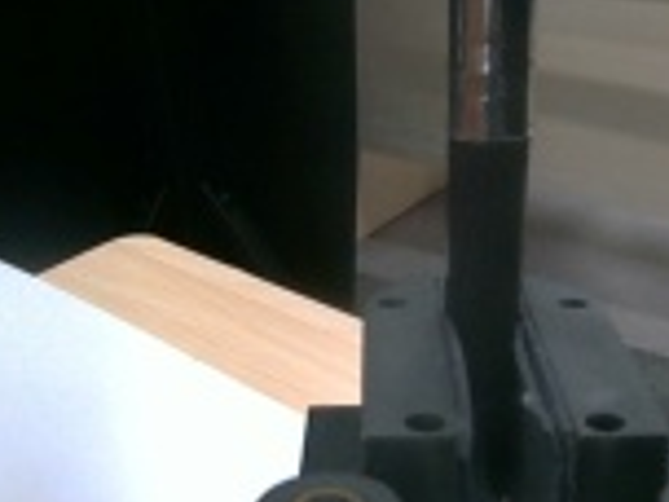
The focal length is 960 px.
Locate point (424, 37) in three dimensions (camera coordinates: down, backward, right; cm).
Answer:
(-35.9, -162.6, 15.4)

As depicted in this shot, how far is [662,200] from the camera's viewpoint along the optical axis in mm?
1463

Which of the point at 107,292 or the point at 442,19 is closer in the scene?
the point at 107,292

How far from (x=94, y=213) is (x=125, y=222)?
0.164 feet

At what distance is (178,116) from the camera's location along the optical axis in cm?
121.6

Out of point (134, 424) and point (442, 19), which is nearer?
point (134, 424)

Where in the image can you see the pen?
[495, 37]

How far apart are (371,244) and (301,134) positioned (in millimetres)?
700

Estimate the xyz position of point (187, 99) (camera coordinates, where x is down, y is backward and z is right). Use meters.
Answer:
(-0.189, -1.222, -0.183)

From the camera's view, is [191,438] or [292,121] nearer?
[191,438]

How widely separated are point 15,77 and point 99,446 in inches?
27.67

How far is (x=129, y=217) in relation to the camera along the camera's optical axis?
1199mm

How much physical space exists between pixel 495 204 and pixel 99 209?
1102mm

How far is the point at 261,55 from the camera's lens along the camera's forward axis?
4.162 ft

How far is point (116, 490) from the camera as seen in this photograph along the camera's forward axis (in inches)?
15.48

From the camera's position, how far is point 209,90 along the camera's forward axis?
1.273 meters

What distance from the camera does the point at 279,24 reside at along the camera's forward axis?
1.255m

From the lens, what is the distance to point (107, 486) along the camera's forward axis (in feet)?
1.304
